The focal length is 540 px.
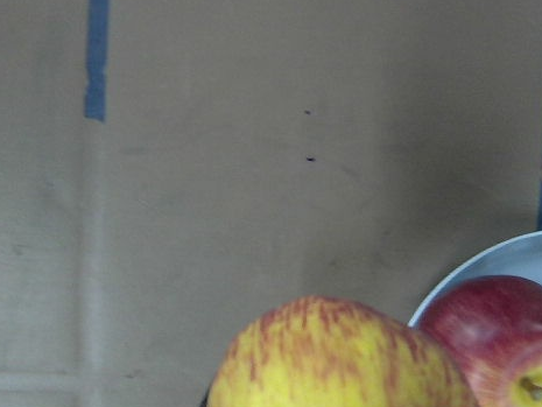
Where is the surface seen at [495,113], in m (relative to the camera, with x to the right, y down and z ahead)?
(0.116, -0.046, 0.275)

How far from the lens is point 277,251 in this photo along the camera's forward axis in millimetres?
276

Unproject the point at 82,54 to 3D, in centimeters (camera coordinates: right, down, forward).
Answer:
(-9.2, -7.3, 26.6)

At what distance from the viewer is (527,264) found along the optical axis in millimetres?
270

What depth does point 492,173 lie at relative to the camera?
27.7cm

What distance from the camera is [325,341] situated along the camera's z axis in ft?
0.387

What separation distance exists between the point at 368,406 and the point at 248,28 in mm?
208

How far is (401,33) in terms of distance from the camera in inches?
10.66

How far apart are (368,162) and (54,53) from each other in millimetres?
164

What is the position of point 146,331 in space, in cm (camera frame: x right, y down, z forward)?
(-6.3, 6.5, 27.7)

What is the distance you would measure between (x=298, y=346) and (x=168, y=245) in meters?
0.167

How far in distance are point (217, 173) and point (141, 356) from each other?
0.331 feet

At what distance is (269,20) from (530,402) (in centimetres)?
20.8

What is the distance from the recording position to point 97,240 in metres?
0.273

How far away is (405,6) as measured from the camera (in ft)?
0.885

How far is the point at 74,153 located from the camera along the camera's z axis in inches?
10.61

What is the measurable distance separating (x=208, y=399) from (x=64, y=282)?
172 mm

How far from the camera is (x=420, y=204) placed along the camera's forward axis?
27.7 centimetres
